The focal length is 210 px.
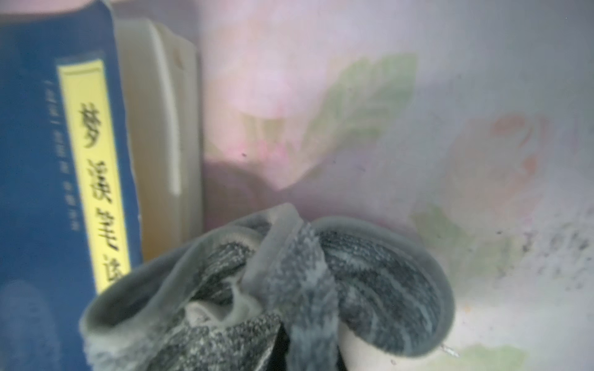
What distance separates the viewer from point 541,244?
92mm

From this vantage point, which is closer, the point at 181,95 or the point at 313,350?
the point at 313,350

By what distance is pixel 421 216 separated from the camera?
9.4 cm

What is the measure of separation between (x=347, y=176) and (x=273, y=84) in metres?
0.049

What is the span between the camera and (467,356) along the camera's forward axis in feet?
0.343

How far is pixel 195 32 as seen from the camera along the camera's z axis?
0.087 metres

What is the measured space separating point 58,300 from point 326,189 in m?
0.140

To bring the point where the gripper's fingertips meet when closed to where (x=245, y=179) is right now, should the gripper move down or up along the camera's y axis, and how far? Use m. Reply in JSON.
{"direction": "up", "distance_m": 0.055}

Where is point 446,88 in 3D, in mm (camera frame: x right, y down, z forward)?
(61, -38, 84)

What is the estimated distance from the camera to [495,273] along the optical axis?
0.096m

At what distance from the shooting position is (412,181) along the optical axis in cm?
9.2

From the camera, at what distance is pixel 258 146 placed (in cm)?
9.4

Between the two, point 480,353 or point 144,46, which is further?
point 480,353

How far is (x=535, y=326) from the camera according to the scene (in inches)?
3.87

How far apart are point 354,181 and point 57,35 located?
0.402 feet

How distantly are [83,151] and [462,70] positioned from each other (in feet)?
0.499

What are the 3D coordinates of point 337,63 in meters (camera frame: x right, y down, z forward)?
(0.017, -0.048, 0.085)

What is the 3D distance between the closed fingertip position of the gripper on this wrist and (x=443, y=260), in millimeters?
66

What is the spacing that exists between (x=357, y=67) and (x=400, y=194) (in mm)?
54

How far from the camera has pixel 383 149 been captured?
0.090 m

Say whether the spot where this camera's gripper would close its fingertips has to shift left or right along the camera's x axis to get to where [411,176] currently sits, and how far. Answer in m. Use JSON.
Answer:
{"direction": "right", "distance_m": 0.046}

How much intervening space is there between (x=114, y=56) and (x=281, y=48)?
5.9 centimetres

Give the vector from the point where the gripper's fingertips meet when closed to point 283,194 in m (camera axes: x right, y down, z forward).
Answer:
(-0.011, -0.048, 0.003)

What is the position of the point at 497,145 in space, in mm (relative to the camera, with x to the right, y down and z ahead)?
(83, -17, 86)
